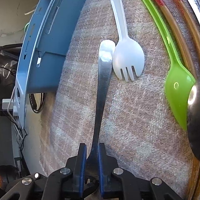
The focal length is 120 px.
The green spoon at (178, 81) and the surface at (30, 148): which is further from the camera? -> the surface at (30, 148)
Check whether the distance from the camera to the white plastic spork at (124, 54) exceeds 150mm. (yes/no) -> no
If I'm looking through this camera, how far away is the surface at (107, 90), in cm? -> 11.8cm
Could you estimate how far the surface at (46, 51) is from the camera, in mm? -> 169mm
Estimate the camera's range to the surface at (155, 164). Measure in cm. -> 7.8cm
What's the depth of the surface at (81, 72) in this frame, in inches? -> 5.9in
